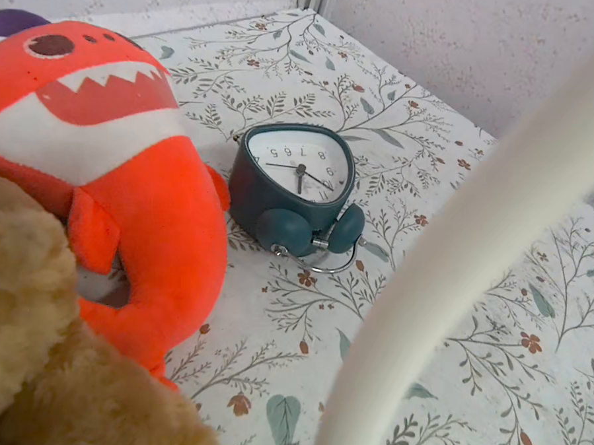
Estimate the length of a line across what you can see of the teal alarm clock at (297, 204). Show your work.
True size ≈ 9.5 cm
Opposite edges: (297, 123), (297, 260)
Size in pixels = 260 - 123 = 137 px
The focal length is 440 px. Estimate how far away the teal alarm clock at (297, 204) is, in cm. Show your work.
Depth = focal length × true size / size in pixels = 440 × 9.5 / 137 = 30.5 cm
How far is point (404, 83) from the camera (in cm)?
57.0
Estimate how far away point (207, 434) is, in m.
0.176
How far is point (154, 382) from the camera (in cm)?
18.0
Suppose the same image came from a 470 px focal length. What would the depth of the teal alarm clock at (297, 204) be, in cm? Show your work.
Depth = focal length × true size / size in pixels = 470 × 9.5 / 137 = 32.6 cm
